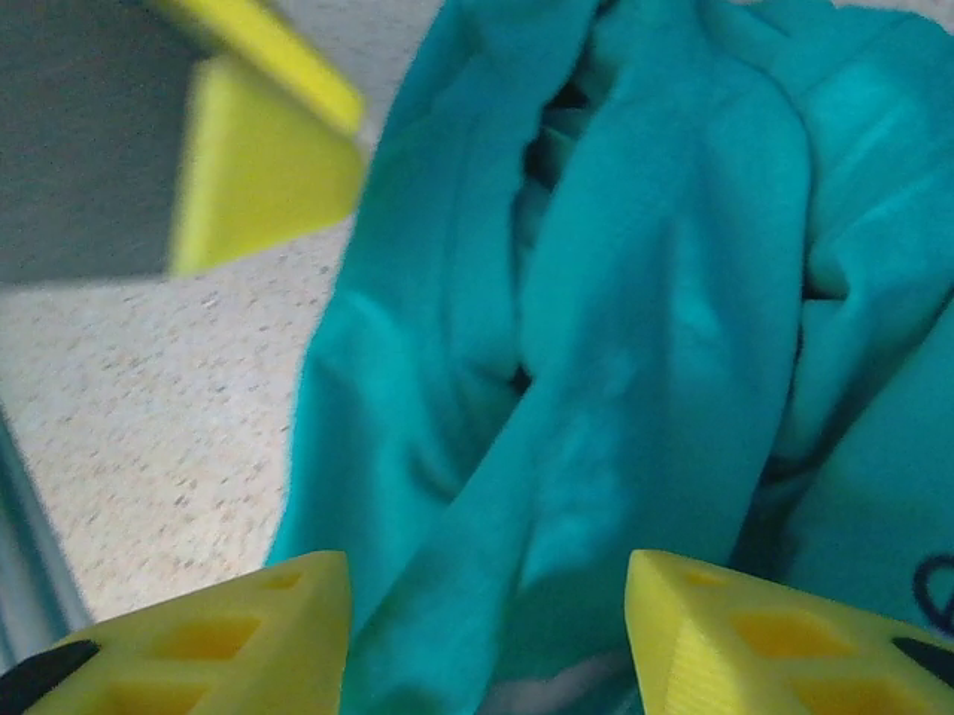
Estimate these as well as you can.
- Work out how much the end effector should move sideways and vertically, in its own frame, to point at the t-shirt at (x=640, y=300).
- Right: 0.031m and up: 0.031m.
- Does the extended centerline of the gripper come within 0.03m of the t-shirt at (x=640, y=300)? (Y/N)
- N.
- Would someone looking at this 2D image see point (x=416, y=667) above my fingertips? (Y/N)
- N.
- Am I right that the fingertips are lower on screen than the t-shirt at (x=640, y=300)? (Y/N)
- Y.
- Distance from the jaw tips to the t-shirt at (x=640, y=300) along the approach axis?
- Approx. 0.044m.
